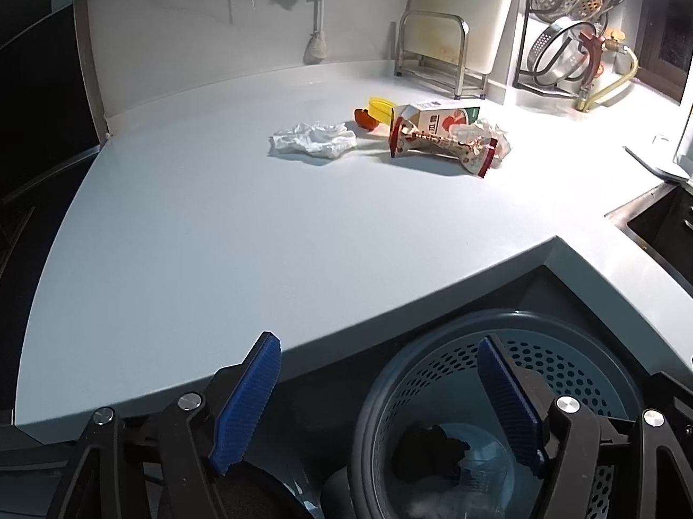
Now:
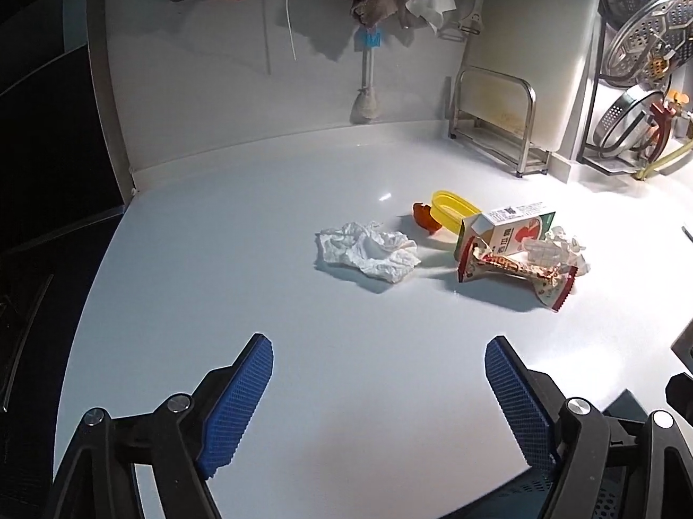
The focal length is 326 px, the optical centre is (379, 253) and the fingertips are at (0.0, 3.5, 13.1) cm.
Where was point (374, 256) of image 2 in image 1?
[318, 141]
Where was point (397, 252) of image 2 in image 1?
[338, 138]
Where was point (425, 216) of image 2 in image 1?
[364, 116]
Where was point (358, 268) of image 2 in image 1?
[304, 150]
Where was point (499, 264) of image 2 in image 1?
[424, 138]
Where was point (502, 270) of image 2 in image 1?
[430, 148]
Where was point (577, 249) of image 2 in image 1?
[499, 131]
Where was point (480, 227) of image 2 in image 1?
[408, 113]
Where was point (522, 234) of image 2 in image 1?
[448, 122]
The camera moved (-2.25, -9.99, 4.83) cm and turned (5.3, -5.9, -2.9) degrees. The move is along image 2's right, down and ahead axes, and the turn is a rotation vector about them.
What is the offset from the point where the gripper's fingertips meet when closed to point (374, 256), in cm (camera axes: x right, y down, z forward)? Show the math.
Same point in image 1: (318, 141)
Lens distortion: too large to triangulate
Estimated depth ≈ 31.8 cm
Right of the camera = (x - centre x) × depth / focal length = (374 - 379) × 31.8 / 326 = -0.5 cm
Down from the camera = (y - centre y) × depth / focal length = (256 - 253) × 31.8 / 326 = 0.3 cm
From the fingertips = (right, down, depth) - fingertips = (-0.5, 0.3, 31.8) - (0.0, 3.5, 13.1) = (-0.5, -3.2, 18.7) cm
Is that point where the fingertips would close? no
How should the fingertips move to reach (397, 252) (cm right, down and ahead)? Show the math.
Same point in image 1: (338, 138)
Lens distortion: too large to triangulate
Estimated depth ≈ 32.5 cm
Right of the camera = (x - centre x) × depth / focal length = (397 - 379) × 32.5 / 326 = 1.8 cm
Down from the camera = (y - centre y) × depth / focal length = (252 - 253) × 32.5 / 326 = -0.1 cm
From the fingertips = (right, down, depth) - fingertips = (1.8, -0.1, 32.5) - (0.0, 3.5, 13.1) = (1.8, -3.6, 19.4) cm
Is that point where the fingertips would close? no
